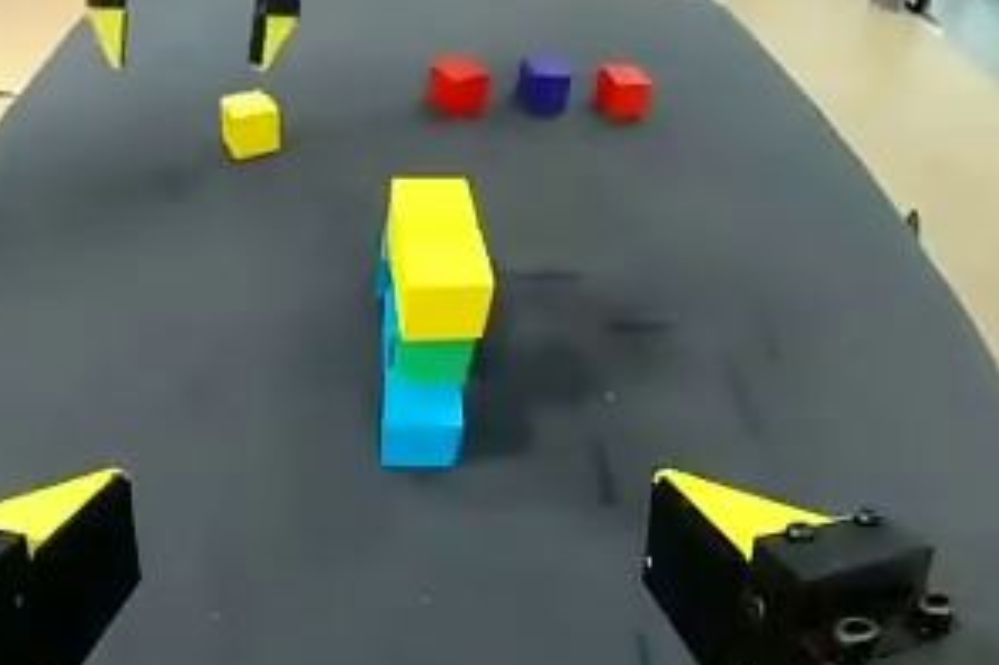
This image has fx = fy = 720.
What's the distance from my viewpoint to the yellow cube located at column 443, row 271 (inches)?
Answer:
9.8 inches.
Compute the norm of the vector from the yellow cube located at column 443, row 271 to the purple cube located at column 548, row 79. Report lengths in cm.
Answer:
29.9 centimetres.
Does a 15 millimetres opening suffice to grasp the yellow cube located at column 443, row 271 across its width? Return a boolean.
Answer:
False
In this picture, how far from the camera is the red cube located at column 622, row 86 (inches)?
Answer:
20.0 inches.
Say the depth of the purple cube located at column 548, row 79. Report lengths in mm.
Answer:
505 millimetres.
